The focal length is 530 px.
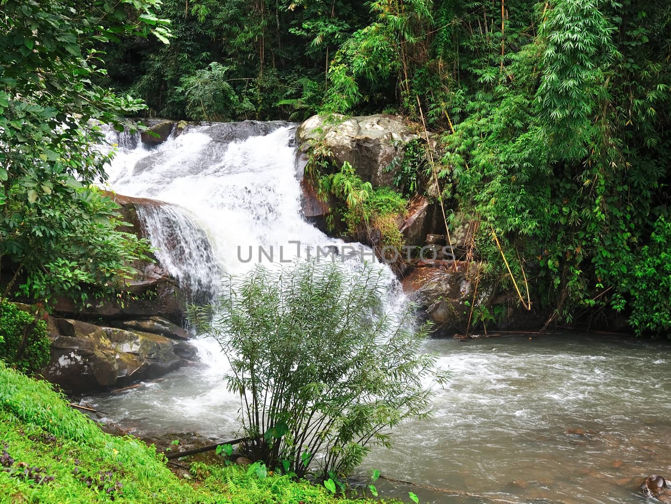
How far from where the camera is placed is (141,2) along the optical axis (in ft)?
11.6

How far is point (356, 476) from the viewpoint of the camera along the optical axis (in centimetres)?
465

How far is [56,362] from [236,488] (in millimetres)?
3793

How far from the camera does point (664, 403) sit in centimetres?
669

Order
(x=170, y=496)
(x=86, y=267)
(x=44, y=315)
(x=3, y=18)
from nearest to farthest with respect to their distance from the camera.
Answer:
(x=170, y=496), (x=3, y=18), (x=86, y=267), (x=44, y=315)

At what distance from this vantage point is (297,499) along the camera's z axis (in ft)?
11.8

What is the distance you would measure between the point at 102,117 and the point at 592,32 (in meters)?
7.94

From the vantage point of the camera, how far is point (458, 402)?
21.6 feet

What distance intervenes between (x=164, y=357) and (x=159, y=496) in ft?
15.2

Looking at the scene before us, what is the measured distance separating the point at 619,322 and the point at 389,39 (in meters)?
7.91

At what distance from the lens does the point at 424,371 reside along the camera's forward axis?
441 cm

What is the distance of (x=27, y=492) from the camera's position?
8.35ft

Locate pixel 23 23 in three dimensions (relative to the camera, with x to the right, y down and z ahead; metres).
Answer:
(-1.95, -1.43, 3.38)

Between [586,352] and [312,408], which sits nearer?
[312,408]

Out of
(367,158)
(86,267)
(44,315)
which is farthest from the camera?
(367,158)

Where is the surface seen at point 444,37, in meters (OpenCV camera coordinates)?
(2.51, -4.94, 12.27)

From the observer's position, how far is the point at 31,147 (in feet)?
10.8

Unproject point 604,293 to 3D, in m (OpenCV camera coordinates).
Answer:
(5.05, 0.77, 9.94)

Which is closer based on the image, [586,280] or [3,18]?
[3,18]

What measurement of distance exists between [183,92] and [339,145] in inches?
326

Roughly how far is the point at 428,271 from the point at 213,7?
12740 millimetres

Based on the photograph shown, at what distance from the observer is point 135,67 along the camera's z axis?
1851 centimetres

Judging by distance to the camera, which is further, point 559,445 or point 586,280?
point 586,280
